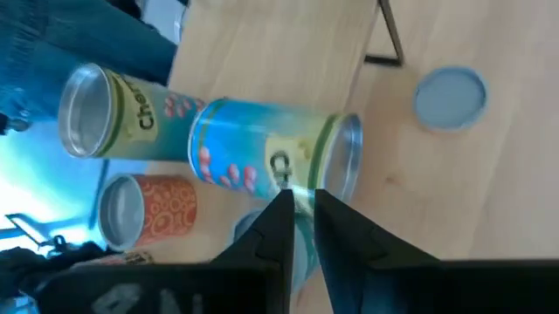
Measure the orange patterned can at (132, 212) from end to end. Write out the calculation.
True size ≈ 8.5 cm
Opposite edges: (99, 212), (196, 212)
Size in pixels = 196 − 99 = 97 px
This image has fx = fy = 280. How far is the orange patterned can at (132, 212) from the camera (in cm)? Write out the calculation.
Depth = focal length × true size / size in pixels = 280 × 8.5 / 97 = 24.5 cm
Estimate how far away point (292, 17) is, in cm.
23.1
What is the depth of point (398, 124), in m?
0.325
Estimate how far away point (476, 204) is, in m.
0.283
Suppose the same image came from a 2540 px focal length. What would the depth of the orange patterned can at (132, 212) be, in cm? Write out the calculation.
Depth = focal length × true size / size in pixels = 2540 × 8.5 / 97 = 222.6 cm
